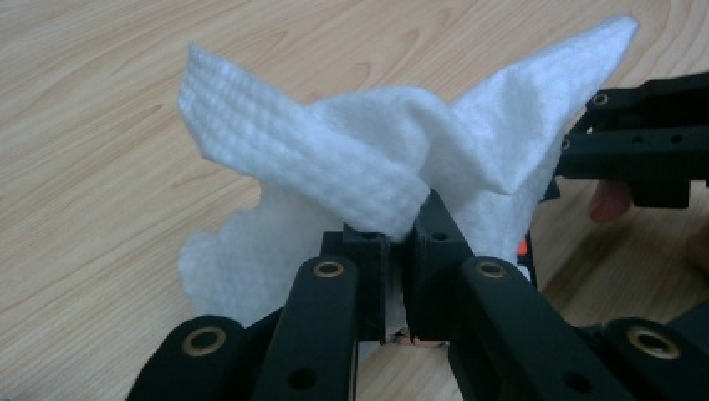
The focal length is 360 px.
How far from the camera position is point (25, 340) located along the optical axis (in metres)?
0.15

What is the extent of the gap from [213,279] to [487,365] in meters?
0.12

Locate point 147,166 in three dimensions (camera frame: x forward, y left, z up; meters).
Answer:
(0.195, 0.112, 0.019)

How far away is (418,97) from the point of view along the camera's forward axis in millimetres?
85

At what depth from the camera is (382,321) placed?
0.08 m

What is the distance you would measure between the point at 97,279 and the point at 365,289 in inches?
5.77

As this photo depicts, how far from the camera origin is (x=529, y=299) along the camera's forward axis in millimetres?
61

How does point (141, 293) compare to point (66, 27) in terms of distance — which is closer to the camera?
point (141, 293)

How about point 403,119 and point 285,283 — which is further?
point 285,283

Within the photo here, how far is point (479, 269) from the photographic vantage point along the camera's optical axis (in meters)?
0.07

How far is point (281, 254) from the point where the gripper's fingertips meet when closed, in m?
0.04

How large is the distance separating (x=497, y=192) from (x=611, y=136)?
0.05m

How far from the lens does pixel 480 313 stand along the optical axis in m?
0.06

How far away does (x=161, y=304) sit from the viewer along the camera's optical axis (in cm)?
15.9

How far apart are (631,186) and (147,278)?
0.711ft

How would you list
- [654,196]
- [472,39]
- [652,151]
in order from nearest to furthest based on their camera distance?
[652,151], [654,196], [472,39]

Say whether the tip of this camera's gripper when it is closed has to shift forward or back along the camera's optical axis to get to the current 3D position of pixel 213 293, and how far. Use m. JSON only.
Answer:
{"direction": "forward", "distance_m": 0.034}

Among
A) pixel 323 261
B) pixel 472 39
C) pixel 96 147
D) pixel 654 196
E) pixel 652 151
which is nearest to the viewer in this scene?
pixel 323 261

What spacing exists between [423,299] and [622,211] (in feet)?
0.44

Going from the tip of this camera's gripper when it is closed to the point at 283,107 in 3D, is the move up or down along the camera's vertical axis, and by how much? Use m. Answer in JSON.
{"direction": "up", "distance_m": 0.029}

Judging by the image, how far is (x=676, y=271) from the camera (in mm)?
168

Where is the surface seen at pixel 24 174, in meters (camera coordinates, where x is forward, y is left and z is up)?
(0.192, 0.177, 0.014)

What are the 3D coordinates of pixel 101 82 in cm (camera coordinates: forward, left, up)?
(22.7, 16.0, 7.5)

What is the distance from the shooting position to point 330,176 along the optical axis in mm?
85

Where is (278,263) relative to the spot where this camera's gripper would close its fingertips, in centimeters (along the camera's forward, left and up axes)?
(1.0, 3.5, -1.4)

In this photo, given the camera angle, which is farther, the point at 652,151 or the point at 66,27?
the point at 66,27

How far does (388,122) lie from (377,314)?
46 millimetres
